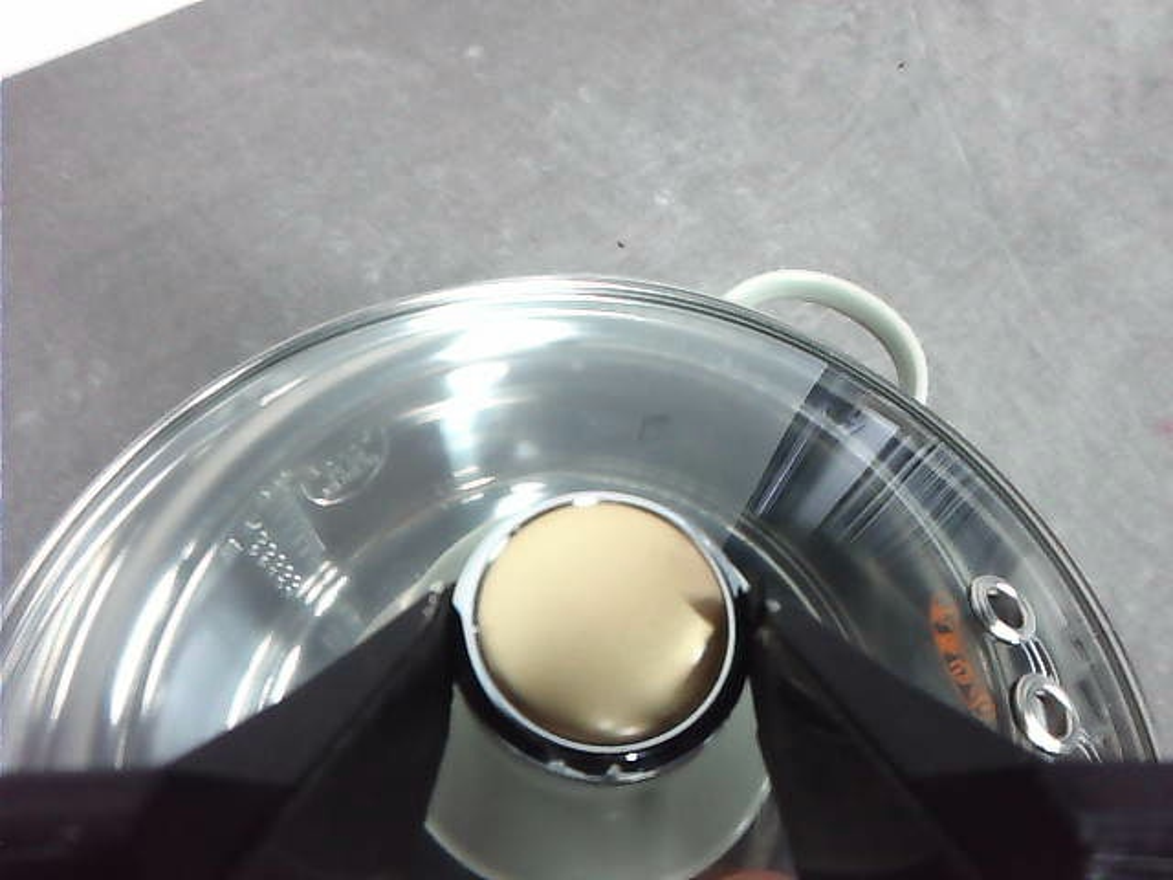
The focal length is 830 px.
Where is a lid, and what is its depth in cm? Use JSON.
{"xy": [413, 444], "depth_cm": 22.2}
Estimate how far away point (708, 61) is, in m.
0.490
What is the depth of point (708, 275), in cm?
41.7
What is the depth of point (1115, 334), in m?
0.423
